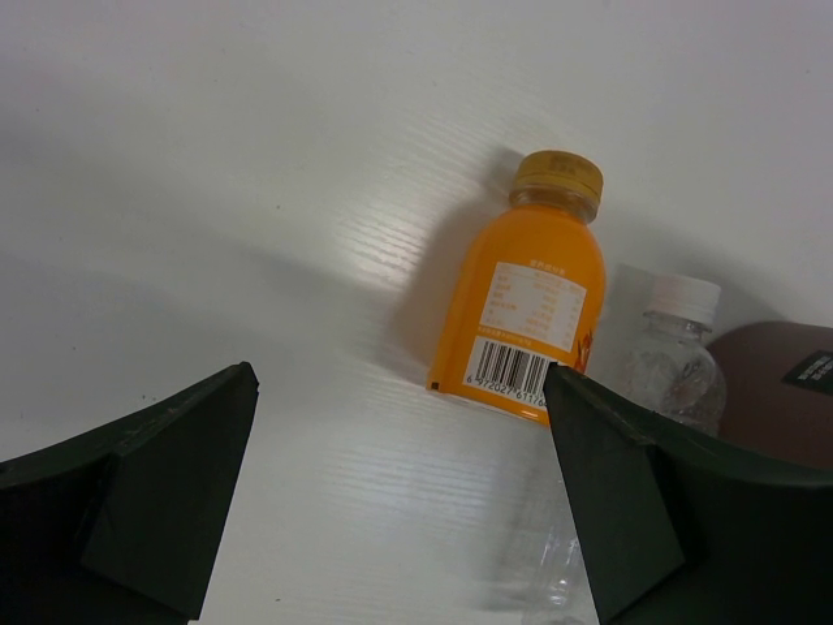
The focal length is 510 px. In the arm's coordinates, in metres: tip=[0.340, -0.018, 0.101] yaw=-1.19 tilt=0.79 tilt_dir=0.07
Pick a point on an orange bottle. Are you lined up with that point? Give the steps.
Orange bottle: at (525, 309)
Where the gripper would land, going straight down: (345, 328)
Gap right in the image ~ 0.059 m
Gap up in the image ~ 0.013 m
Image right, in the arm's axes = (cos(yaw), sin(yaw)) = (cos(-1.19), sin(-1.19)) = (0.372, -0.928)
Image up, in the arm's axes = (-sin(yaw), cos(yaw)) = (0.928, 0.372)
Move = gap right * image right + gap up * image up = 0.059 * (0.372, -0.928) + 0.013 * (0.928, 0.372) = (0.034, -0.050) m
New position = tip + move = (0.340, -0.018) + (0.034, -0.050) = (0.374, -0.068) m
Distance to move = sqrt(0.034**2 + (-0.050)**2) = 0.060 m
Lined up (within 0.02 m)? 0.060 >= 0.02, so no
